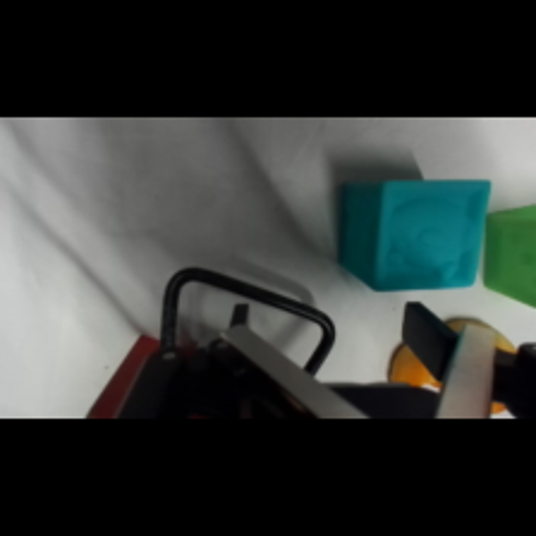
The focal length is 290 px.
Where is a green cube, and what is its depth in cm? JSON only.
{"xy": [513, 245], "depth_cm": 18.6}
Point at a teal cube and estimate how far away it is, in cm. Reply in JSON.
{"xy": [412, 230], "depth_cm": 14.6}
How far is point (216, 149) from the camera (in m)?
0.172
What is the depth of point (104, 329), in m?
0.192
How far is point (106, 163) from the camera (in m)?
0.168
